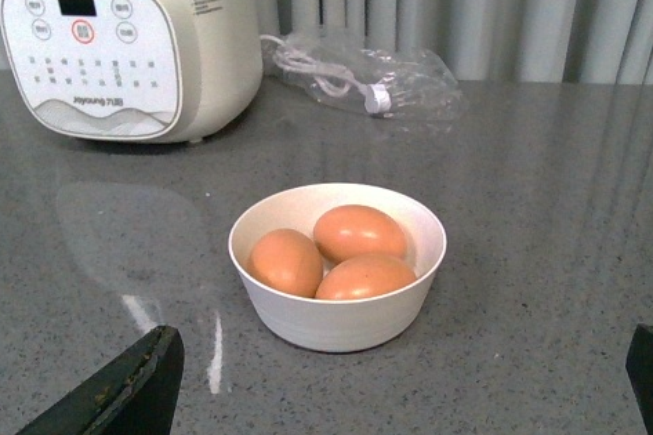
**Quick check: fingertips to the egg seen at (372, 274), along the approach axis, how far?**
148 mm along the approach axis.

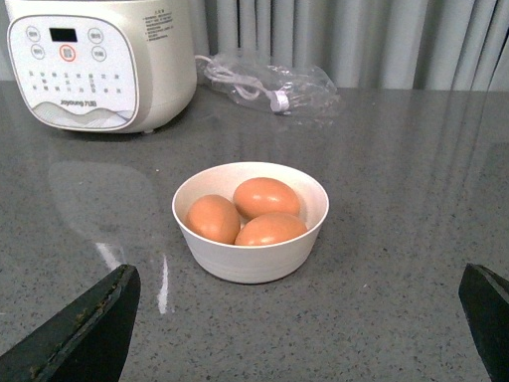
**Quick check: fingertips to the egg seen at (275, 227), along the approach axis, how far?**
149 mm along the approach axis.

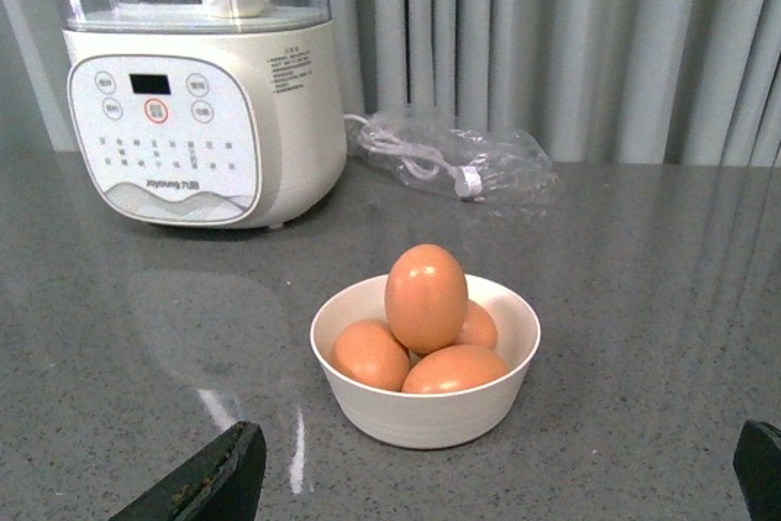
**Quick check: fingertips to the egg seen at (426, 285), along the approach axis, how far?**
175 mm along the approach axis.

